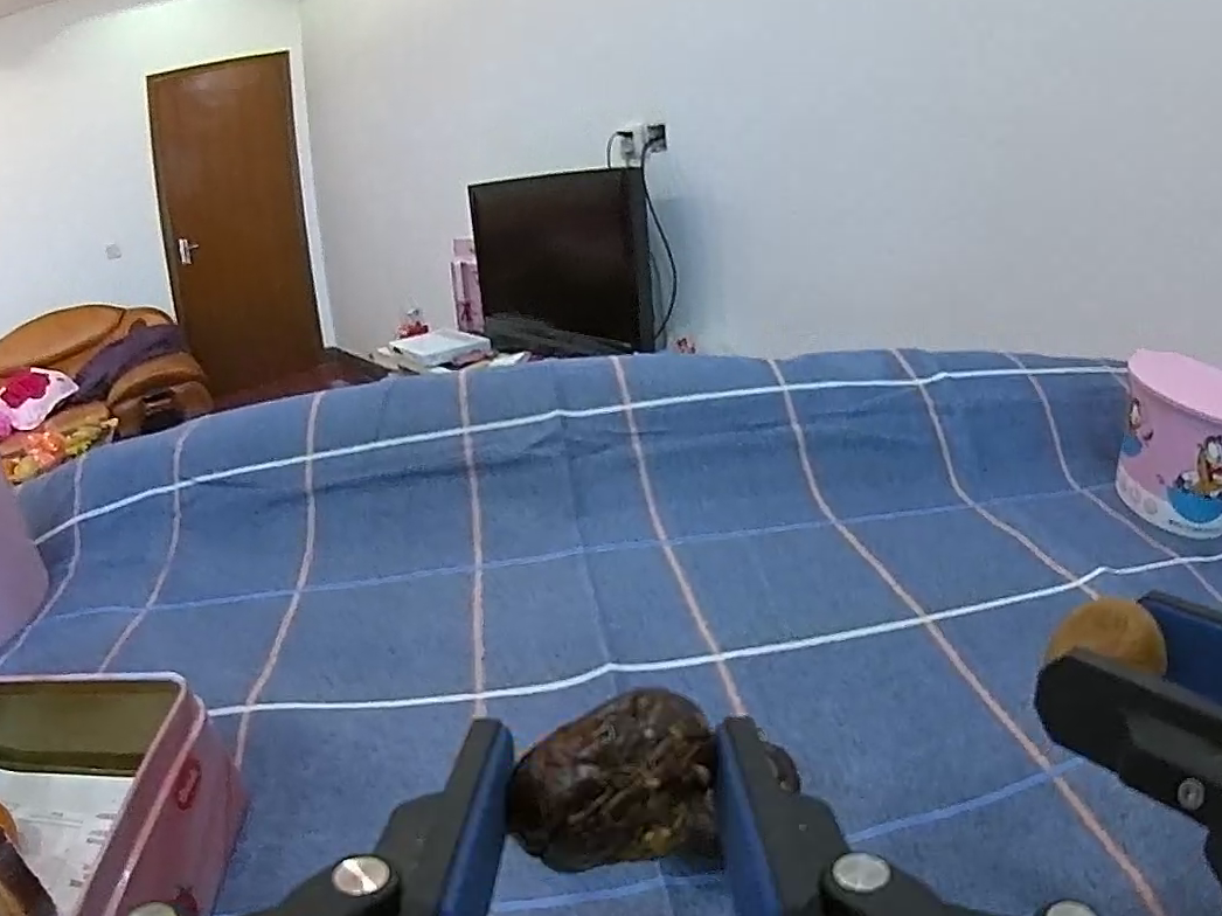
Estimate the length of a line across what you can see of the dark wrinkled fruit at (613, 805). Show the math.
True size ≈ 2.5 cm
Edges: (606, 703), (617, 862)
Size in pixels = √((617 - 606)² + (862 - 703)²) = 159 px
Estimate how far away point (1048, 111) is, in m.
0.785
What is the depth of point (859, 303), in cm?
125.6
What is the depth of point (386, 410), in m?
0.382
